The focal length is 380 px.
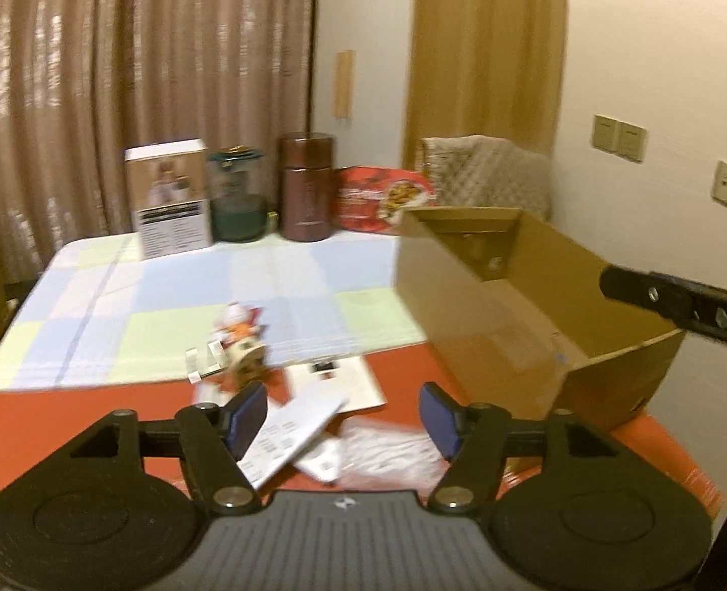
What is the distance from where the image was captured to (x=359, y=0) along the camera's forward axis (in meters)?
0.84

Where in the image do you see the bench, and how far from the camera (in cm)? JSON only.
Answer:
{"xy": [51, 431], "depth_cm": 26.8}

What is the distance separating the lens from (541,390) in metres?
0.26

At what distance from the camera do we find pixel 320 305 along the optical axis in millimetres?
514

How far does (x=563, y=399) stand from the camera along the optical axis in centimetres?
24.8

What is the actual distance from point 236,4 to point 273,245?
45.17 inches

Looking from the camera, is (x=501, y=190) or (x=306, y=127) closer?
(x=501, y=190)

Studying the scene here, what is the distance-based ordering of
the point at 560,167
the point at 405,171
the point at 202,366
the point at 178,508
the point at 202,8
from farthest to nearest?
1. the point at 202,8
2. the point at 560,167
3. the point at 405,171
4. the point at 202,366
5. the point at 178,508

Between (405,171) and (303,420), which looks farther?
(405,171)

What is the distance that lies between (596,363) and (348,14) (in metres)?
1.17

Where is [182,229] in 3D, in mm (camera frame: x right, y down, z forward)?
(-311, -115, 595)

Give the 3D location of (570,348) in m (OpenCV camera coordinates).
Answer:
(0.286, 0.072, 0.465)

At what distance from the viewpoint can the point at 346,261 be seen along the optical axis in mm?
631

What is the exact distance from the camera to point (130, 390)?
0.34 metres

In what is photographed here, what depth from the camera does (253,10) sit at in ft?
3.60

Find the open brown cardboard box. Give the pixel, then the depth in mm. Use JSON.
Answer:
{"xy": [496, 305], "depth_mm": 306}

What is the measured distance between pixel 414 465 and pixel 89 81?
1.58 metres

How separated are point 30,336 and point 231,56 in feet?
4.17

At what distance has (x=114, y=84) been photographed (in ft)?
3.30
